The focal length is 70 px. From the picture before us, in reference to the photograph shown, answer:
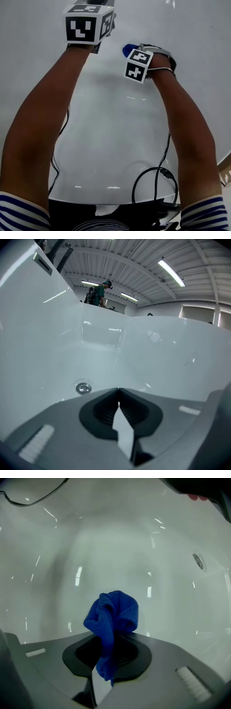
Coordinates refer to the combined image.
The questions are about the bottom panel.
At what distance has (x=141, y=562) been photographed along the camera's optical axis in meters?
0.136

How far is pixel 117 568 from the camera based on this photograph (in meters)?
0.133

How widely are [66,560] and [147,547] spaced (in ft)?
0.662

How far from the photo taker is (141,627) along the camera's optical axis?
0.380 feet

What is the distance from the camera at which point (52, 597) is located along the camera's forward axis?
0.117 m

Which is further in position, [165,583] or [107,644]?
[165,583]

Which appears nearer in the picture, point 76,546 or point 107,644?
point 107,644

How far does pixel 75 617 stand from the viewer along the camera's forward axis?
115mm

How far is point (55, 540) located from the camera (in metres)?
0.139

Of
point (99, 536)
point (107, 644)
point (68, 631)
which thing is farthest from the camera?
point (99, 536)

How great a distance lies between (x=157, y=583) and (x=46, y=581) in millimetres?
259

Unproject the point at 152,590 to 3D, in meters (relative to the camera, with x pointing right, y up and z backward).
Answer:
(0.074, 0.007, -0.127)

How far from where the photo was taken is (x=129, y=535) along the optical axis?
150 mm

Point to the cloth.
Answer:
(116,611)

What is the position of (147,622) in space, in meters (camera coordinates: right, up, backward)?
(0.060, -0.054, -0.117)

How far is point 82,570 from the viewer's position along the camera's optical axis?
0.429 feet

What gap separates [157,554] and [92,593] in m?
0.175

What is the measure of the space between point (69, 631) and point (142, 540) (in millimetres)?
274
